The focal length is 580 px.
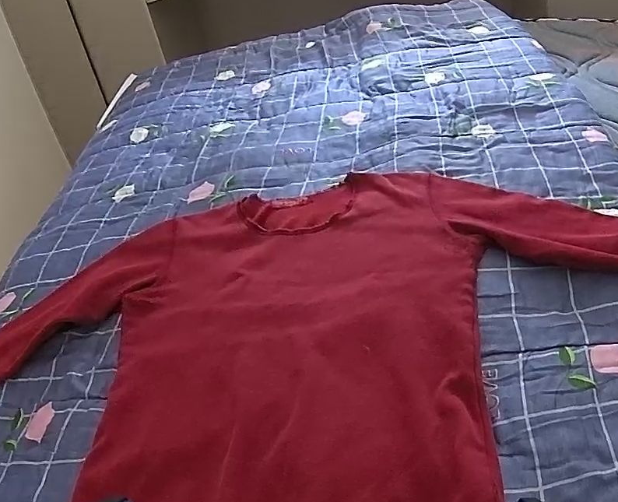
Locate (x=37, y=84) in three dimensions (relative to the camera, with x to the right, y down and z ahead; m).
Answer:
(-1.068, -0.707, 2.068)

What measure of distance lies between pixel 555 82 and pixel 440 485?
2.606 ft

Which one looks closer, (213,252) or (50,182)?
(213,252)

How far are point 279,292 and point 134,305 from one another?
185 mm

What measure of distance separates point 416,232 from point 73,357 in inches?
17.22

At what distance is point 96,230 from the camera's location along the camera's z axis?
0.878 metres

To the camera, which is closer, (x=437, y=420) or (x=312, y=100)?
(x=437, y=420)

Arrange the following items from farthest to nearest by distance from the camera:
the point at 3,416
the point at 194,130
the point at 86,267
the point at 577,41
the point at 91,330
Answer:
the point at 577,41
the point at 194,130
the point at 86,267
the point at 91,330
the point at 3,416

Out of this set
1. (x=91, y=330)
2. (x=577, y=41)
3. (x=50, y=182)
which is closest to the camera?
(x=91, y=330)

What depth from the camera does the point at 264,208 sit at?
79.4cm

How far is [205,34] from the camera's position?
236.7cm

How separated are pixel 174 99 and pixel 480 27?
27.97 inches

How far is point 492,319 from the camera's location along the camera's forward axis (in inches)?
21.76

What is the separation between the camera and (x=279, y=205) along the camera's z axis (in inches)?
31.55

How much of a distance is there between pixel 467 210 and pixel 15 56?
196.7 cm

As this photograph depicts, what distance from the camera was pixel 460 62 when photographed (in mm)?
1092

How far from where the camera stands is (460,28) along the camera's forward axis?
4.103 ft

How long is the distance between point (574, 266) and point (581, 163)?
0.757 ft

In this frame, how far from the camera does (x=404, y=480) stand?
424 mm

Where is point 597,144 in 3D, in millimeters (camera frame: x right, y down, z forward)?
(421, -174, 773)

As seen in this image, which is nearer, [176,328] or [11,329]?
[176,328]

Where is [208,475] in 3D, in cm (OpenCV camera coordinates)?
(-9.0, 19.4, 47.4)

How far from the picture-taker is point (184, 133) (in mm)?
1103
